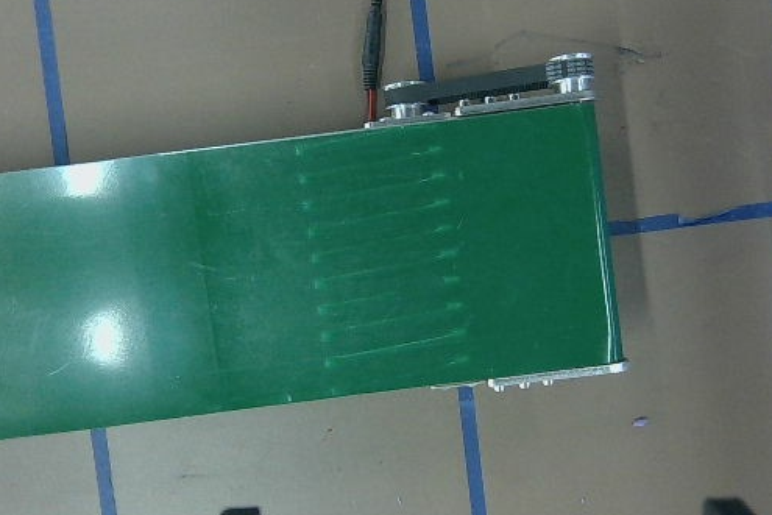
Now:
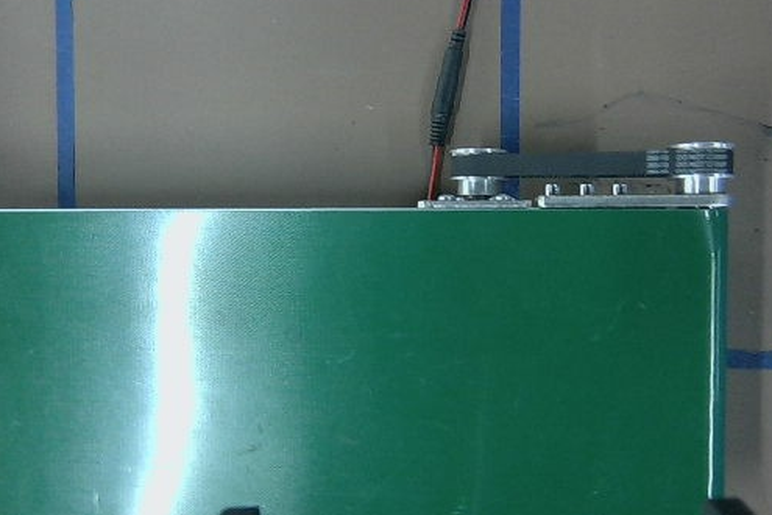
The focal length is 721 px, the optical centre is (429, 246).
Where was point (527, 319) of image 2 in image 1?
[458, 202]
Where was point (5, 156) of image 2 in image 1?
[4, 140]
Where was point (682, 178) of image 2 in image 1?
[558, 83]
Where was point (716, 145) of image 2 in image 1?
[579, 56]
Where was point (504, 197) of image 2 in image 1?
[429, 113]
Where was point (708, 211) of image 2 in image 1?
[579, 104]
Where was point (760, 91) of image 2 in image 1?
[610, 21]
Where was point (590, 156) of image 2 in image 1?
[489, 75]
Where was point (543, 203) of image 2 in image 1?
[459, 112]
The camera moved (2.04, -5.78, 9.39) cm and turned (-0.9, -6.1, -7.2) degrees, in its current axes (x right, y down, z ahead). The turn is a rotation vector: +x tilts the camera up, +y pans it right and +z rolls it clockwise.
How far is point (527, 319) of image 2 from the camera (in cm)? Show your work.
Match in image 1: (458, 202)
Lens distortion: small
Without the rotation = (458, 202) rotated by (0.9, 6.1, 7.2) degrees = (541, 199)
Parallax in y = 199 - 319 = -120 px
Pixels from centre = 199 - 246 = -47 px
Depth = (focal length × move down - pixels from centre × move ahead) / parallax = (721 × (-5.78) - (-47) × 9.39) / (-120) = (-4167.38 - (-441.33)) / (-120) = -3726.05 / (-120) = 31.1 cm
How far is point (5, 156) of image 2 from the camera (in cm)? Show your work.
Match in image 1: (4, 140)
Lens distortion: small
Without the rotation = (4, 140) rotated by (0.9, 6.1, 7.2) degrees = (117, 89)
Parallax in x = 117 - 5 = 112 px
Pixels from centre = 117 - 429 = -312 px
Depth = (focal length × move right - pixels from centre × move ahead) / parallax = (721 × 2.04 - (-312) × 9.39) / 112 = (1470.84 - (-2929.68)) / 112 = 4400.52 / 112 = 39.3 cm
